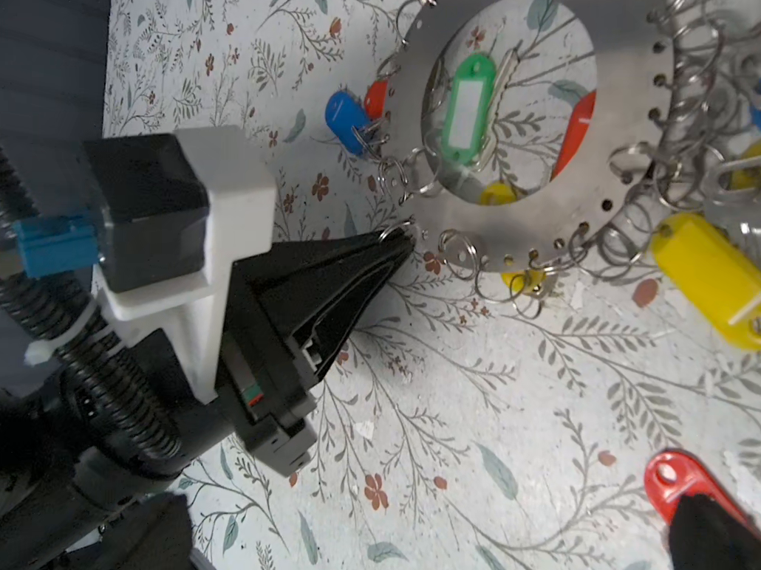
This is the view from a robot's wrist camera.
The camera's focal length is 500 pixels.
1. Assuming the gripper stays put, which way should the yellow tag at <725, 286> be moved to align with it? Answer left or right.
Left
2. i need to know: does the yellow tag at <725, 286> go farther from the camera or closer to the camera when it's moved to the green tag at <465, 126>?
Farther
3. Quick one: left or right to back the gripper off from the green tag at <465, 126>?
Left
